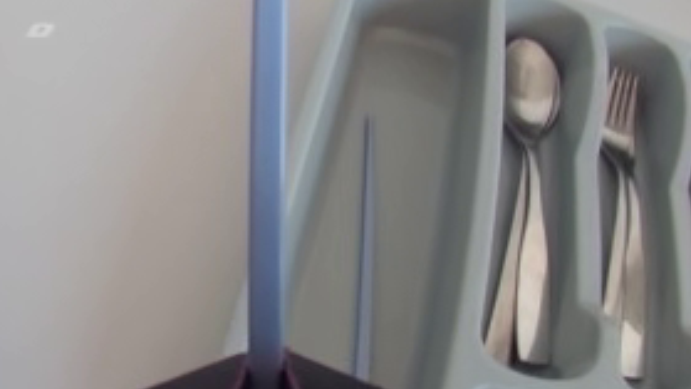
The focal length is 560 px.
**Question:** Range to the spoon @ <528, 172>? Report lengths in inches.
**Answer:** Looks like 12.0 inches.

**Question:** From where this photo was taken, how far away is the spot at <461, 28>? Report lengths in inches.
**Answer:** 13.3 inches, roughly.

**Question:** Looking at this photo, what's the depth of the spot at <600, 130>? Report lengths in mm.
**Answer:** I'd say 292 millimeters.

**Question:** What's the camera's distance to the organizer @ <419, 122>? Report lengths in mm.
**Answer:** I'd estimate 322 millimeters.

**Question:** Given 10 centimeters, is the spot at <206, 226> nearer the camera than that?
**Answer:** no

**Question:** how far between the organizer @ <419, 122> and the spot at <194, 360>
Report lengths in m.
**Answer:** ~0.180 meters

